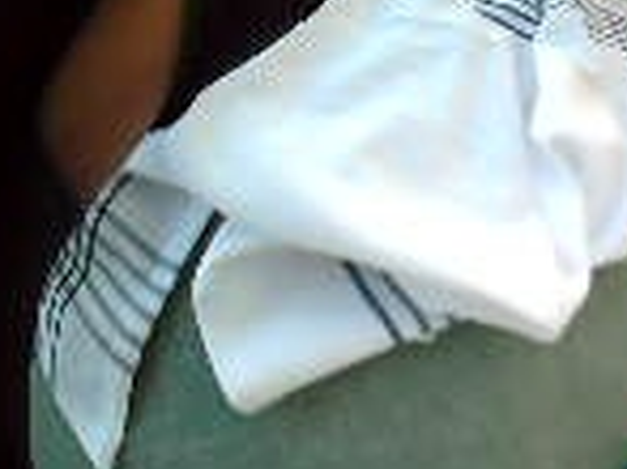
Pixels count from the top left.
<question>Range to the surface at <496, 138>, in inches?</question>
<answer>4.9 inches or so.</answer>
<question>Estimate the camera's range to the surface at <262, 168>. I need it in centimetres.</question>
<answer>The camera is 12.5 centimetres from the surface at <262, 168>.</answer>
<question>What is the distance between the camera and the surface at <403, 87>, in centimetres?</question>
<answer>About 13.8 centimetres.</answer>
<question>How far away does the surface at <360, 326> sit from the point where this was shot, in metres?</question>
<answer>Close to 0.125 metres.</answer>
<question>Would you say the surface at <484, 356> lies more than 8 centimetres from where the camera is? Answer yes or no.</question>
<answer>yes</answer>
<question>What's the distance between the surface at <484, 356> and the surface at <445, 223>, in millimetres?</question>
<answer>About 60 millimetres apart.</answer>
